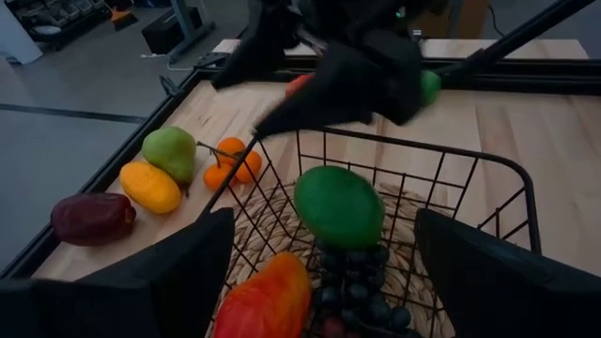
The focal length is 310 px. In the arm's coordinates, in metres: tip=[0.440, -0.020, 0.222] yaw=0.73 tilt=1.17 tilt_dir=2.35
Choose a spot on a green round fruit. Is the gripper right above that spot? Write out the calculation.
Green round fruit: at (338, 206)
Where the gripper would land: below the image
Offset right in the image ≈ 0.007 m
Offset up in the image ≈ 0.081 m
Image right, in the arm's axes = (cos(yaw), sin(yaw)) = (cos(0.73), sin(0.73)) = (0.745, 0.667)
Image up, in the arm's axes = (-sin(yaw), cos(yaw)) = (-0.667, 0.745)
Move = offset right · image right + offset up · image up = 0.007 · (0.745, 0.667) + 0.081 · (-0.667, 0.745) = (-0.049, 0.065) m
Goal = tip + move = (0.440, -0.020) + (-0.049, 0.065) = (0.391, 0.045) m
Length of the move = √((-0.049)² + 0.065²) = 0.081 m
Lined up (within 0.02 m)? 0.081 ≥ 0.02, so no
